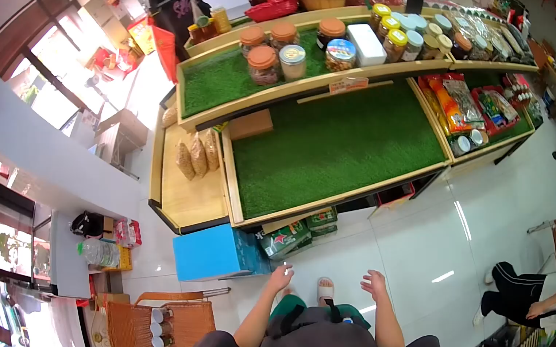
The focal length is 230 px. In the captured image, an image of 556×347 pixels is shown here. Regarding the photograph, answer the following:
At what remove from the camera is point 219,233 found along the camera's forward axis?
3.348ft

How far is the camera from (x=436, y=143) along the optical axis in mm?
1043

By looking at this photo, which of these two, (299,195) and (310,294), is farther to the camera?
(310,294)

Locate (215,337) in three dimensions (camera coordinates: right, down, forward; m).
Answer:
(-0.117, 0.299, 0.320)

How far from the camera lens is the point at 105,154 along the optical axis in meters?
1.758

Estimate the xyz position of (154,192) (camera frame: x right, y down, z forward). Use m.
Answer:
(-0.768, 0.109, 1.239)

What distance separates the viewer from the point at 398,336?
38.9 centimetres

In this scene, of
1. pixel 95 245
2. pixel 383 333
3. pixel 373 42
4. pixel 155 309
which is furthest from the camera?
pixel 95 245

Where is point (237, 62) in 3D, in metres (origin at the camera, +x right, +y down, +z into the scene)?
(-0.170, -0.466, 0.845)

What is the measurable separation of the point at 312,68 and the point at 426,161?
0.773 meters

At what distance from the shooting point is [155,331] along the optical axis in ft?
3.058

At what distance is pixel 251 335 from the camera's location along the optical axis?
42.7 cm

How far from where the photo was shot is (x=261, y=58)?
2.226ft

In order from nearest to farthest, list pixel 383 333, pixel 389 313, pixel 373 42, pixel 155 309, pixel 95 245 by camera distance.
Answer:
pixel 383 333
pixel 389 313
pixel 373 42
pixel 155 309
pixel 95 245

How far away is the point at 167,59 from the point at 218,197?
2.494 feet

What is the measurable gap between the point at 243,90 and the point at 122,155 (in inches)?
95.85

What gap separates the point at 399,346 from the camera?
356 millimetres

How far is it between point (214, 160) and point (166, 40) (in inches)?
26.10

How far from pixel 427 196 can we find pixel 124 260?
2711 millimetres

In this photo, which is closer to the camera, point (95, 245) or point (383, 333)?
point (383, 333)

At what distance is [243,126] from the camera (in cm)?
115.7

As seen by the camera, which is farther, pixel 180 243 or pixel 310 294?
pixel 310 294

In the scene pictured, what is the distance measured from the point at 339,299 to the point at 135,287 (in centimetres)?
188.5
